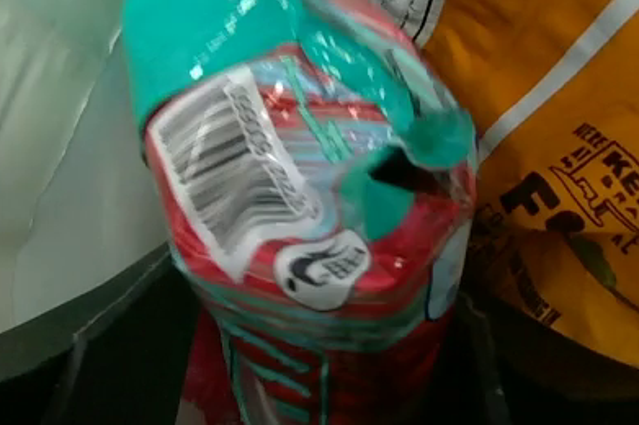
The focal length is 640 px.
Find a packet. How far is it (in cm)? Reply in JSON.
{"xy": [308, 149], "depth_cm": 8.2}
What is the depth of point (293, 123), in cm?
8.3
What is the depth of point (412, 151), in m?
0.080
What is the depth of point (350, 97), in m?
0.084
